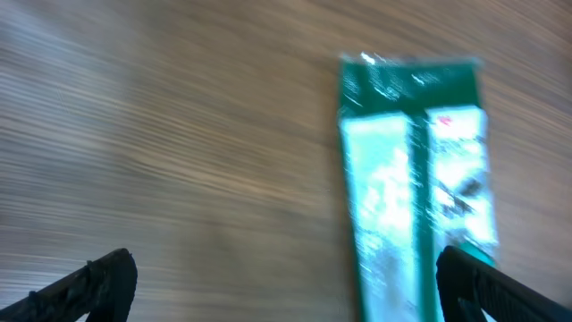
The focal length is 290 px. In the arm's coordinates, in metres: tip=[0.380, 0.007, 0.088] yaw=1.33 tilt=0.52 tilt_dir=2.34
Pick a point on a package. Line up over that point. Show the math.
Package: pixel (412, 115)
Where the gripper would land: (240, 208)
Offset right in the image: about 0.127 m
Offset up in the image: about 0.066 m
Image right, in the arm's axes = (cos(yaw), sin(yaw)) = (cos(1.33), sin(1.33)) = (0.238, 0.971)
Image up, in the arm's axes = (-sin(yaw), cos(yaw)) = (-0.971, 0.238)
Move = offset right * image right + offset up * image up = 0.127 * (0.238, 0.971) + 0.066 * (-0.971, 0.238) = (-0.034, 0.139) m
Target = tip + move = (0.380, 0.007) + (-0.034, 0.139) = (0.346, 0.146) m
Length of the move = sqrt((-0.034)^2 + 0.139^2) = 0.143 m
Lined up to begin with (within 0.02 m)? 0.143 >= 0.02, so no
